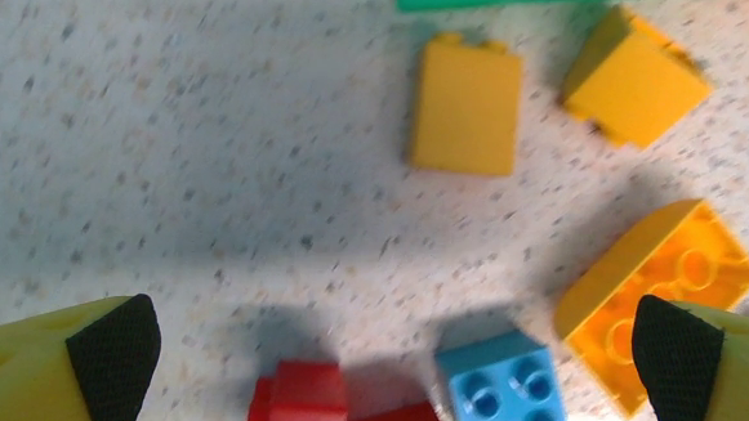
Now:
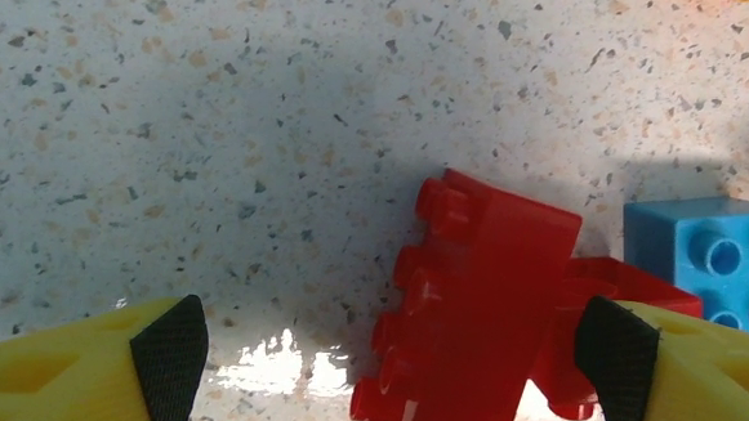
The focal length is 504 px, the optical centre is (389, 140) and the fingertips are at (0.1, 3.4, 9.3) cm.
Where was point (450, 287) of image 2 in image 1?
out of view
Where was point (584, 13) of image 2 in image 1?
[368, 215]
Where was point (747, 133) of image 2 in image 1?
[523, 274]
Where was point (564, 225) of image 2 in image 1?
[330, 420]
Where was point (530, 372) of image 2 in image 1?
out of view
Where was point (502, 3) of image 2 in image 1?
[300, 224]
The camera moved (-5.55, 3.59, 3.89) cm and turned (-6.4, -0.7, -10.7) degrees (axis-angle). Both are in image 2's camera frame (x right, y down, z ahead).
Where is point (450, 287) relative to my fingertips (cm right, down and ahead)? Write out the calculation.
Match in image 1: out of view, so can't triangulate
Depth: about 9.3 cm
Right of the camera = (x - centre x) * depth / focal length = (450 - 389) * 9.3 / 504 = 1.1 cm
Down from the camera = (y - centre y) * depth / focal length = (287 - 140) * 9.3 / 504 = 2.7 cm
From the fingertips = (right, down, depth) - fingertips = (1.1, 2.7, 9.3) - (0.1, 3.4, 9.3) = (1.0, -0.7, 0.0) cm
Between the fingers? yes
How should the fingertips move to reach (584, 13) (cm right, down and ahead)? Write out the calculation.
Match in image 1: (368, 215)
Lens distortion: small
With the camera's turn undone = (368, 215) rotated by (6.4, 0.7, 10.7) degrees = (366, 154)
Disparity in x = 366 - 584 = -218 px
Pixels from centre = 366 - 389 = -23 px
Depth = (focal length * move right - pixels from centre * move ahead) / disparity = (504 * (-5.55) - (-23) * 3.89) / (-218) = (-2797.2 - (-89.47)) / (-218) = -2707.73 / (-218) = 12.4 cm
Right of the camera = (x - centre x) * depth / focal length = (584 - 389) * 12.4 / 504 = 4.8 cm
Down from the camera = (y - centre y) * depth / focal length = (13 - 140) * 12.4 / 504 = -3.1 cm
From the fingertips = (right, down, depth) - fingertips = (4.8, -3.1, 12.4) - (0.1, 3.4, 9.3) = (4.7, -6.5, 3.1) cm
Between the fingers? no
